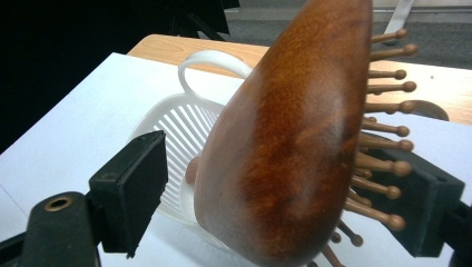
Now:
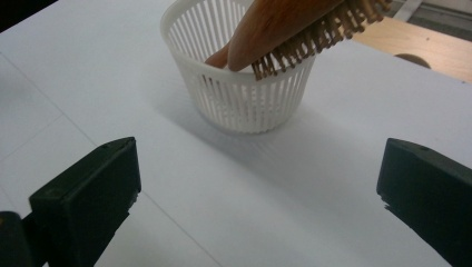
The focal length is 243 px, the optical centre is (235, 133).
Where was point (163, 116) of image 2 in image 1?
[153, 235]
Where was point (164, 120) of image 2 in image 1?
[154, 241]
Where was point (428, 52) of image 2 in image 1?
[436, 93]
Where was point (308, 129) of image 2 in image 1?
hidden
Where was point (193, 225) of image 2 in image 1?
out of view
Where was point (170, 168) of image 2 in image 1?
out of view
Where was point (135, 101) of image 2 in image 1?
hidden
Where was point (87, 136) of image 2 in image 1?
out of view
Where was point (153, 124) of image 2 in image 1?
[143, 247]
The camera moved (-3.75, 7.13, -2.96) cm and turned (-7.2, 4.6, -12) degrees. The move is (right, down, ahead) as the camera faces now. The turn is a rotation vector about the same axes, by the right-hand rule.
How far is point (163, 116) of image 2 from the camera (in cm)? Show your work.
Same point in image 1: (153, 235)
Lens distortion: small
Corrected for the turn = (153, 235) rotated by (7.2, -4.6, 12) degrees = (118, 183)
Disparity in y = 183 - 116 = 67 px
Pixels from centre = 183 - 133 = 50 px
Depth = (focal length × move down - pixels from centre × move ahead) / disparity = (243 × 7.13 - 50 × (-2.96)) / 67 = (1732.59 - (-148)) / 67 = 1880.59 / 67 = 28.1 cm
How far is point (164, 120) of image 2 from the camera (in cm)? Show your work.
Same point in image 1: (154, 241)
Lens distortion: small
Corrected for the turn = (154, 241) rotated by (7.2, -4.6, 12) degrees = (118, 189)
Disparity in y = 189 - 120 = 69 px
Pixels from centre = 189 - 133 = 56 px
Depth = (focal length × move down - pixels from centre × move ahead) / disparity = (243 × 7.13 - 56 × (-2.96)) / 69 = (1732.59 - (-165.76)) / 69 = 1898.35 / 69 = 27.5 cm
